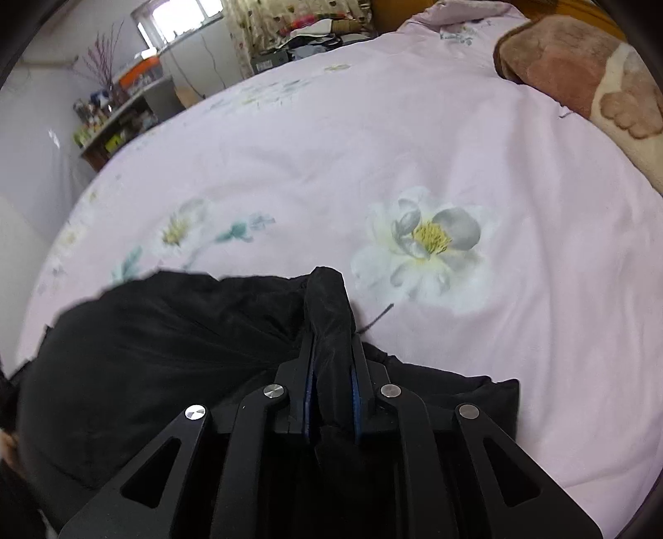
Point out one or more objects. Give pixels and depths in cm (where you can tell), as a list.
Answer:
- bedsheet (373, 145): 21.8 cm
- black garment (158, 353)

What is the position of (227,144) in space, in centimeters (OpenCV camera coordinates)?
(-15.6, -20.2, 32.5)

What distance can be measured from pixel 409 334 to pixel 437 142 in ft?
0.602

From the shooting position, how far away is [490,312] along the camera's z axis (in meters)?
0.121

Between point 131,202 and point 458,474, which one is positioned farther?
point 131,202

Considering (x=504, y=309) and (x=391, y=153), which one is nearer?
(x=504, y=309)

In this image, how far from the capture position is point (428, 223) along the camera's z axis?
0.159m

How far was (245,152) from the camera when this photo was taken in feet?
0.936

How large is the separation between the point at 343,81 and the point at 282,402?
0.487m

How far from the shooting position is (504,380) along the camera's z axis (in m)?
0.100

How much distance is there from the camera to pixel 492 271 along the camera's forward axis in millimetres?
132

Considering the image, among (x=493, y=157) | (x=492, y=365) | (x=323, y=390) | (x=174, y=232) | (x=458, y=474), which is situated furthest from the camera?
(x=174, y=232)

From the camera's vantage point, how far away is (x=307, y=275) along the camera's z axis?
6.31 inches

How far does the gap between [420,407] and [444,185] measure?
0.541ft

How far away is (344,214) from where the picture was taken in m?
0.179

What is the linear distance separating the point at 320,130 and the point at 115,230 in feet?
1.201

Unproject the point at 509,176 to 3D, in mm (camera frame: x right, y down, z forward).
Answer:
(144, -82, 155)

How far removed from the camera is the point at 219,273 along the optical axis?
0.184 metres
